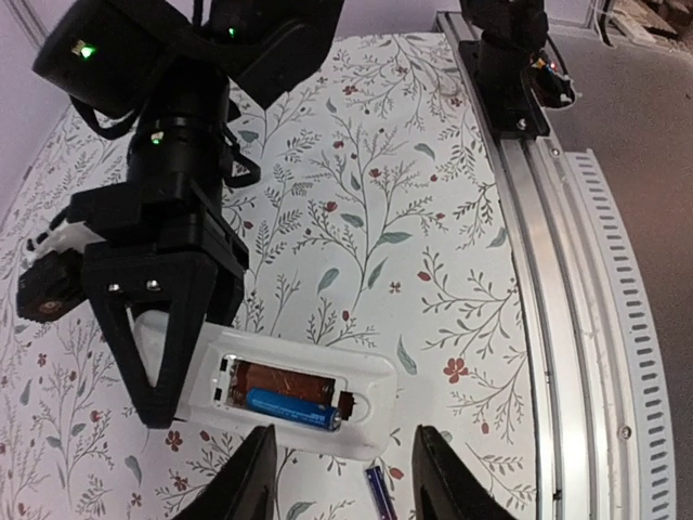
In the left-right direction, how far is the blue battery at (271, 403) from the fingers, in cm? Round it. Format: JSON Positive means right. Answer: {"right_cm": -3}
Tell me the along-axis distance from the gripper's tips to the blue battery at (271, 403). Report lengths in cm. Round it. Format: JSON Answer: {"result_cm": 4}
